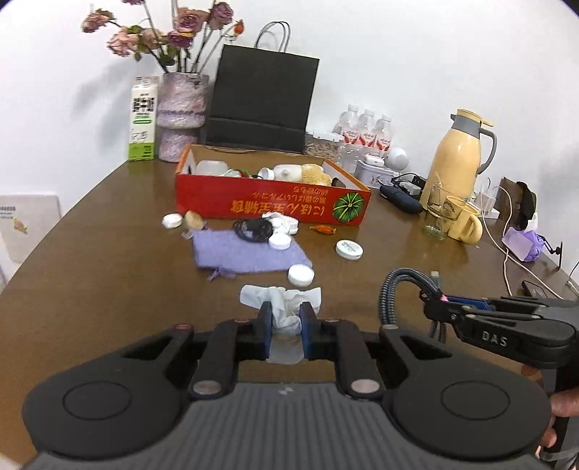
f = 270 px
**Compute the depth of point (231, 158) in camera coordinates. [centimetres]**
Estimated at 58 cm.

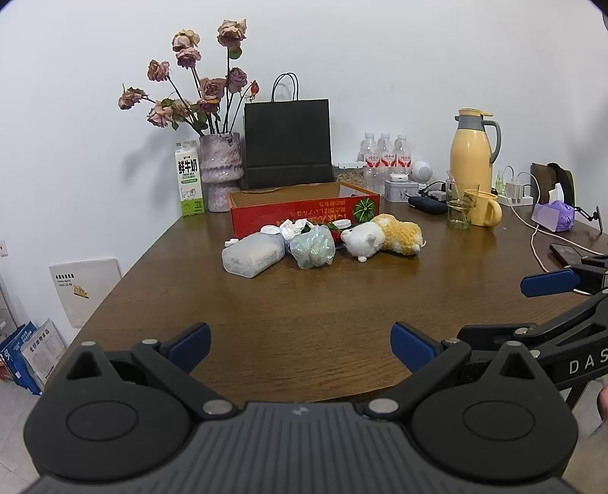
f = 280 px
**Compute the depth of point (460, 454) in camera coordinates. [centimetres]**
Estimated at 4 cm.

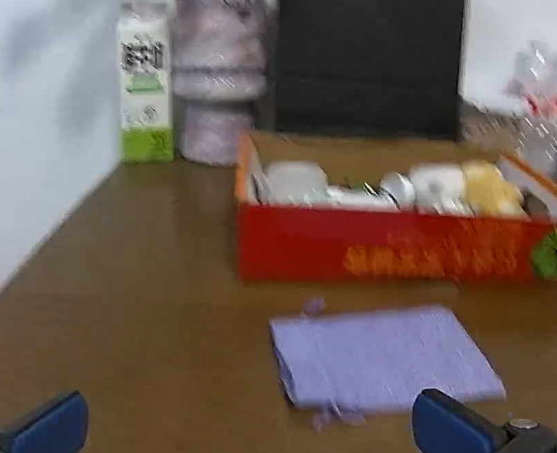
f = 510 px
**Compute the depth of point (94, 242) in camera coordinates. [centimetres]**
Estimated at 48 cm.

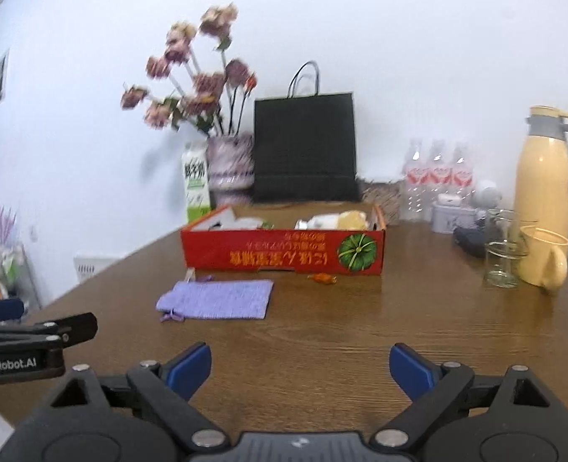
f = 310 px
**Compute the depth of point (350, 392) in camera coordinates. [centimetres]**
Estimated at 22 cm.

